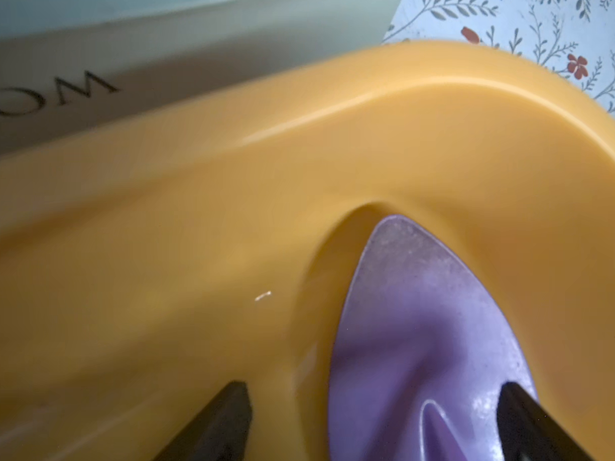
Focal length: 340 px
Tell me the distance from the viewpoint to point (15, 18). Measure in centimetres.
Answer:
7.6 centimetres.
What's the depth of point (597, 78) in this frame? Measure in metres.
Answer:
0.147 metres.
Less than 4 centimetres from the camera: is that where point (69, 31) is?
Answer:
No.
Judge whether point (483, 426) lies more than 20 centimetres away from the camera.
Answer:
No.
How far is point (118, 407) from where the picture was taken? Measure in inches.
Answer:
4.1 inches.
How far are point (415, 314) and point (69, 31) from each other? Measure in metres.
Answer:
0.109 metres.
